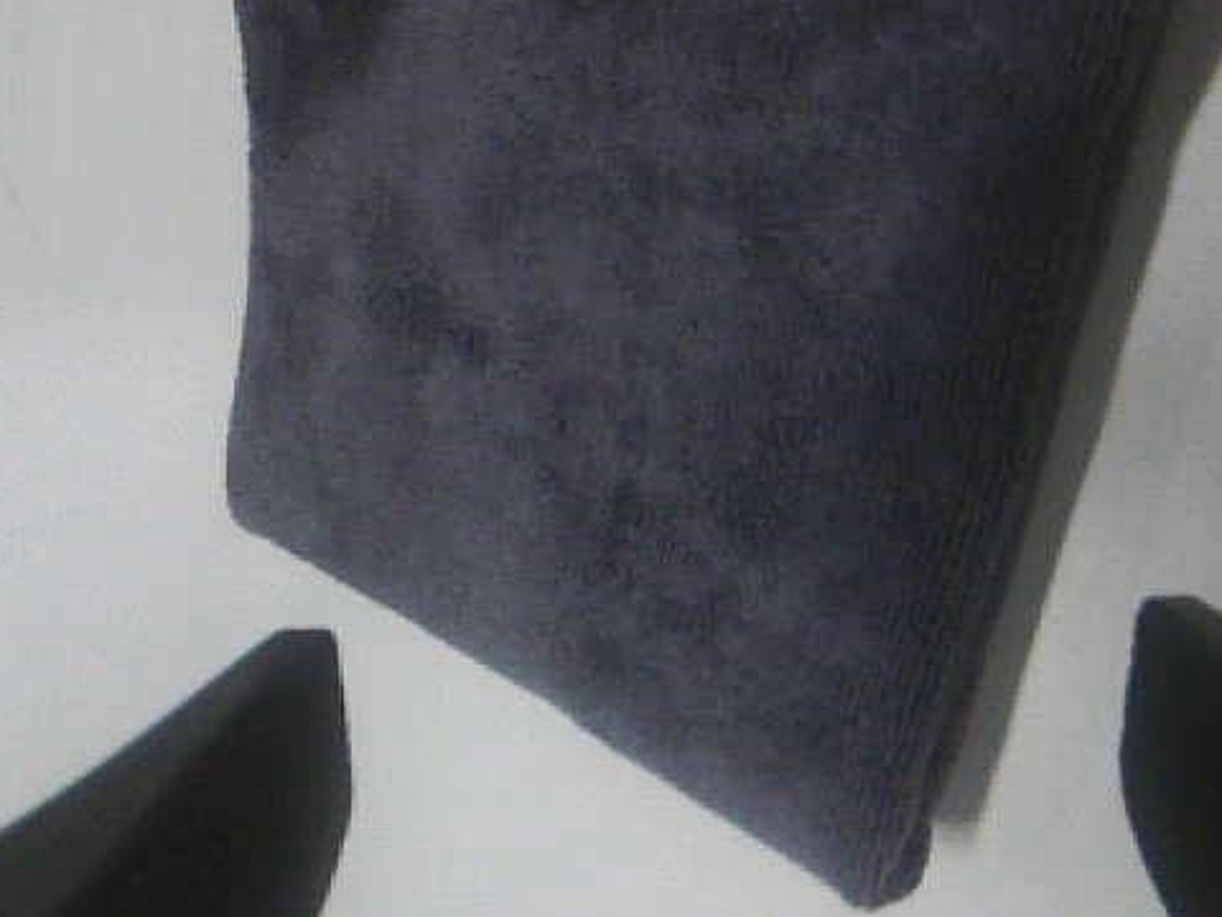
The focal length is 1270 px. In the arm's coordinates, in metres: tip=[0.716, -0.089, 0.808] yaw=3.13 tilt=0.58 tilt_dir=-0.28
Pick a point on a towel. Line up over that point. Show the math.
Towel: at (686, 141)
Going straight down, the gripper lands at: (905, 562)
Error right in the picture: about -0.033 m
Error up in the picture: about 0.051 m
Picture right, in the arm's axes = (cos(yaw), sin(yaw)) = (cos(3.13), sin(3.13)) = (-1.000, 0.012)
Picture up, in the arm's axes = (-sin(yaw), cos(yaw)) = (-0.012, -1.000)
Move = error right * picture right + error up * picture up = -0.033 * (-1.000, 0.012) + 0.051 * (-0.012, -1.000) = (0.032, -0.051) m
Target = tip + move = (0.716, -0.089) + (0.032, -0.051) = (0.748, -0.140) m
Length of the move = sqrt(0.032^2 + (-0.051)^2) = 0.060 m
Lined up before the move (within 0.02 m)? 0.060 >= 0.02, so no
